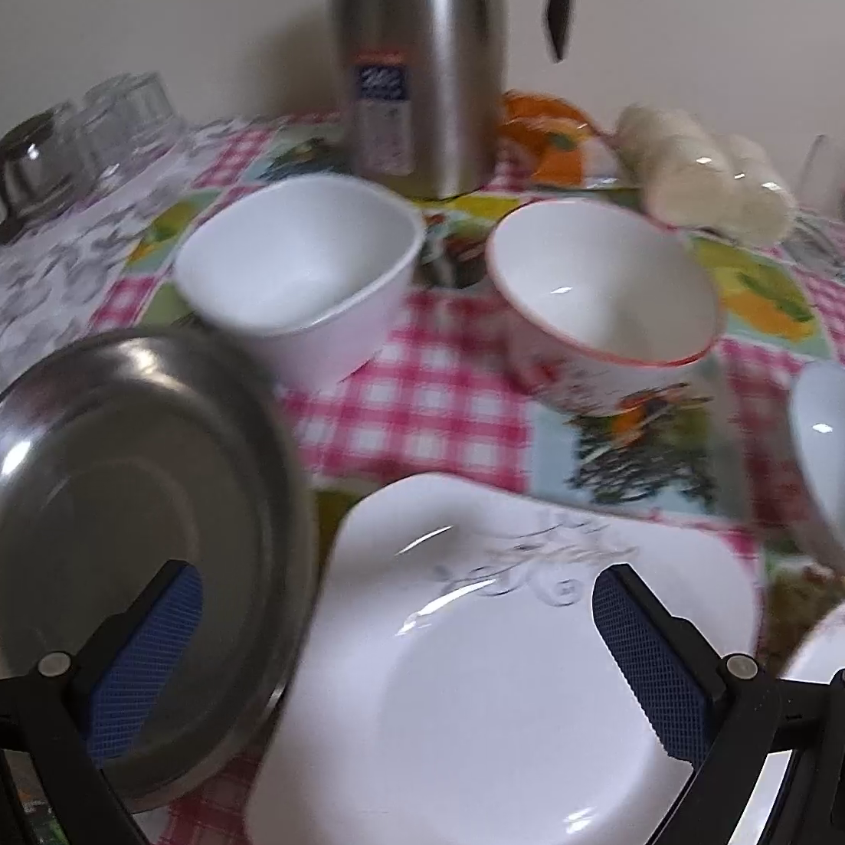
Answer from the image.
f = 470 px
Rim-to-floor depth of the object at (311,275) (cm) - 6cm
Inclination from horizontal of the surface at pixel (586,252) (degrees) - 75 degrees
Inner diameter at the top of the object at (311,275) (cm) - 11cm
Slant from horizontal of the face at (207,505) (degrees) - 1 degree
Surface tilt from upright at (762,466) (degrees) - 90 degrees
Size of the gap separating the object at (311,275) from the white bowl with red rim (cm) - 3cm
